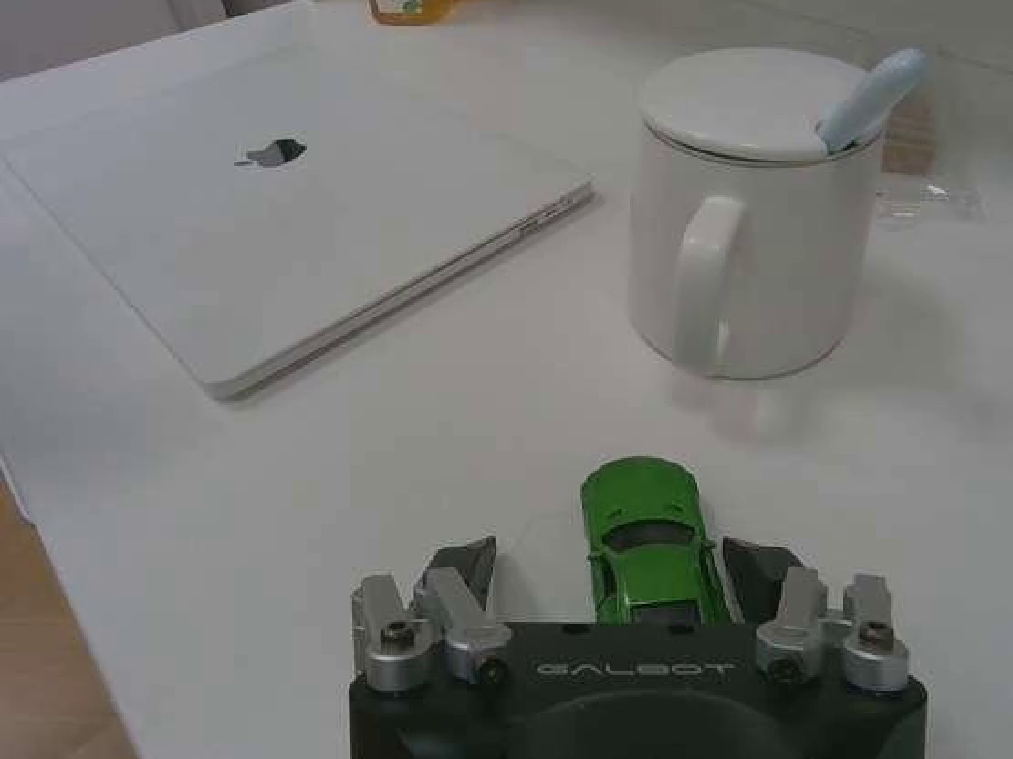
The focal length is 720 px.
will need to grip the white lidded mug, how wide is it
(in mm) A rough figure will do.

approx. 83 mm

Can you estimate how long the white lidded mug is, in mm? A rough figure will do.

approx. 119 mm

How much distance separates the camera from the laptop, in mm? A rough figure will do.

approx. 362 mm

